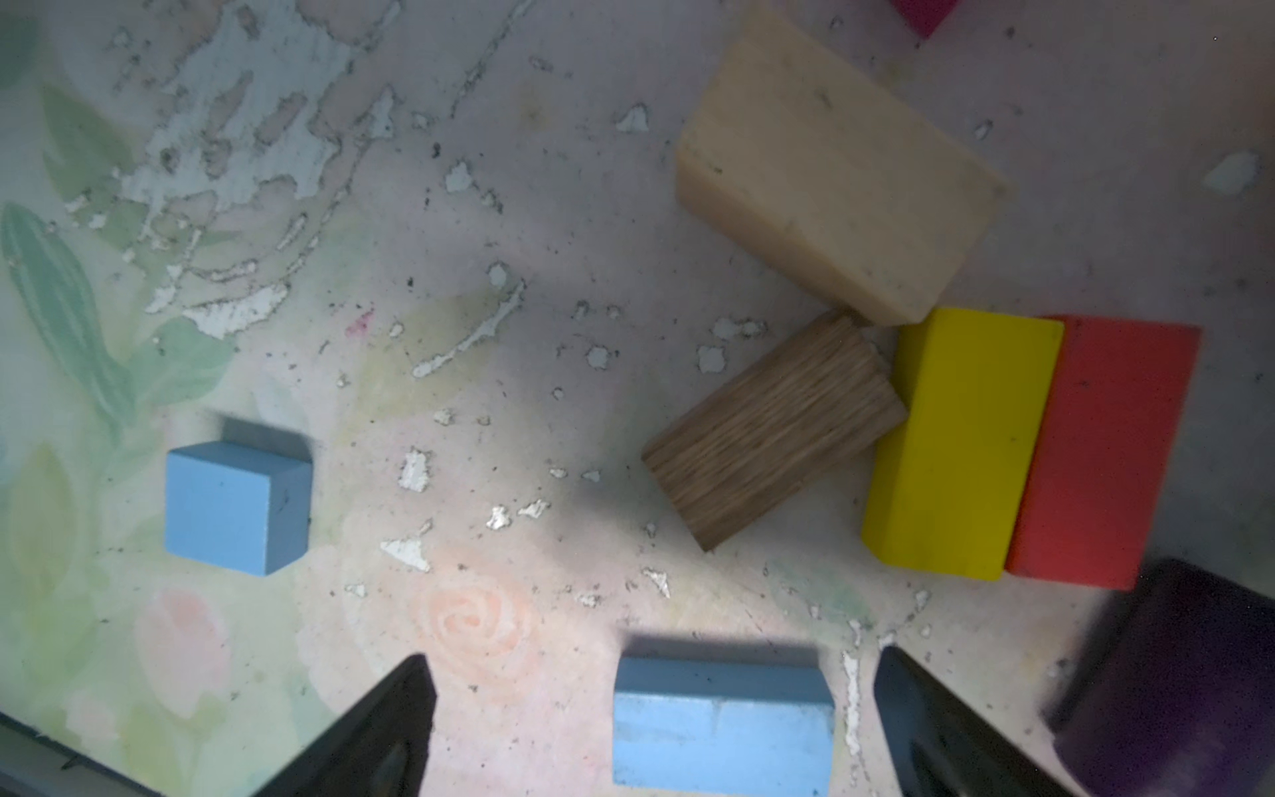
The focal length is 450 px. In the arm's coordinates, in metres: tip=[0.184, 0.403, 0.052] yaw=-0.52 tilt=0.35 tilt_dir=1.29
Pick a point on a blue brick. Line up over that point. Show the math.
Blue brick: pixel (728, 728)
Where the gripper would land: (657, 581)
Offset right in the picture ≈ 0.021 m
Offset up in the picture ≈ -0.032 m
Picture right, in the arm's axes = (cos(yaw), sin(yaw)) = (cos(-0.52), sin(-0.52)) = (0.868, -0.497)
Picture up, in the arm's axes = (-sin(yaw), cos(yaw)) = (0.497, 0.868)
Move = offset right × picture right + offset up × picture up = 0.021 × (0.868, -0.497) + (-0.032) × (0.497, 0.868) = (0.002, -0.038) m
Target = tip + move = (0.184, 0.403) + (0.002, -0.038) = (0.186, 0.365) m
Distance to move = √(0.002² + (-0.038)²) = 0.038 m
Lined up already (within 0.02 m)? 0.038 ≥ 0.02, so no
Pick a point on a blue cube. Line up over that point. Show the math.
Blue cube: pixel (236, 493)
Where the gripper would land: (657, 581)
Offset right in the picture ≈ -0.114 m
Offset up in the picture ≈ 0.026 m
Picture right, in the arm's axes = (cos(yaw), sin(yaw)) = (cos(-0.52), sin(-0.52)) = (0.868, -0.497)
Picture up, in the arm's axes = (-sin(yaw), cos(yaw)) = (0.497, 0.868)
Move = offset right × picture right + offset up × picture up = -0.114 × (0.868, -0.497) + 0.026 × (0.497, 0.868) = (-0.086, 0.079) m
Target = tip + move = (0.184, 0.403) + (-0.086, 0.079) = (0.098, 0.482) m
Distance to move = √((-0.086)² + 0.079²) = 0.117 m
Lined up already (within 0.02 m)? 0.117 ≥ 0.02, so no
